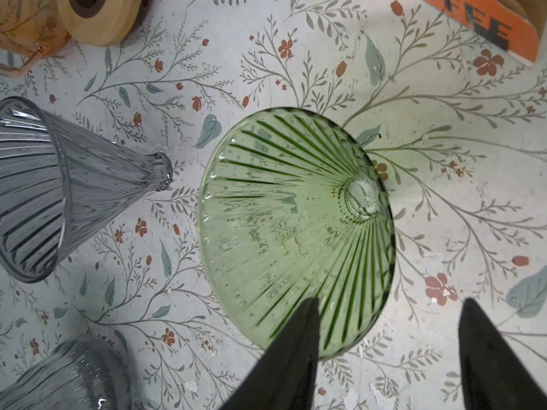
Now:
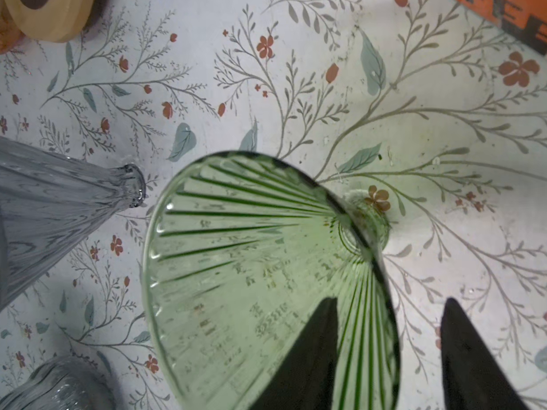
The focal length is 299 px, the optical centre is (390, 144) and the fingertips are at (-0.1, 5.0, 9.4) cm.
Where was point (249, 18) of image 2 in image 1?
[272, 25]
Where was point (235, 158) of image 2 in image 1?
[280, 114]
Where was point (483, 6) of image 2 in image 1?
[459, 13]
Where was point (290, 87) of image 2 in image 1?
[305, 81]
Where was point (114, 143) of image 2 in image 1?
[145, 134]
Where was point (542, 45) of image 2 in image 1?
[503, 43]
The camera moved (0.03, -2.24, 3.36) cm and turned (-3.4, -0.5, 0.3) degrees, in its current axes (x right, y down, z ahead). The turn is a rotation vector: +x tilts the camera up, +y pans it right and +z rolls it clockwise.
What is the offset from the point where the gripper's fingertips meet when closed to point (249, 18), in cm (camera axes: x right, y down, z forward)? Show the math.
Same point in image 1: (272, 25)
Lens distortion: small
Corrected for the turn = (272, 25) rotated by (3.4, 0.5, -0.3) degrees = (271, 5)
Disparity in x = 271 - 249 = 22 px
Pixels from centre = 271 - 390 = -119 px
Depth = (focal length · move right - pixels from centre · move ahead) / disparity = (299 · 0.03 - (-119) · 3.36) / 22 = (8.97 - (-399.84)) / 22 = 408.81 / 22 = 18.6 cm
Right of the camera ≈ -8.7 cm
Down from the camera ≈ -7.3 cm
Offset = (right, down, depth) - fingertips = (-8.7, -7.3, 18.6) - (-0.1, 5.0, 9.4) = (-8.6, -12.3, 9.2) cm
Between the fingers? no
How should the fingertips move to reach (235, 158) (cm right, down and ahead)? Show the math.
Same point in image 1: (280, 114)
Lens distortion: small
Corrected for the turn = (280, 114) rotated by (3.4, 0.5, -0.3) degrees = (282, 97)
Disparity in y = 97 - 158 = -61 px
Pixels from centre = 97 - 144 = -47 px
Depth = (focal length · move down - pixels from centre · move ahead) / disparity = (299 · (-2.24) - (-47) · 3.36) / (-61) = (-669.76 - (-157.92)) / (-61) = -511.84 / (-61) = 8.4 cm
Right of the camera = (x - centre x) · depth / focal length = (235 - 390) · 8.4 / 299 = -4.4 cm
Down from the camera = (y - centre y) · depth / focal length = (158 - 144) · 8.4 / 299 = 0.4 cm
Offset = (right, down, depth) - fingertips = (-4.4, 0.4, 8.4) - (-0.1, 5.0, 9.4) = (-4.3, -4.6, -1.0) cm
Between the fingers? no
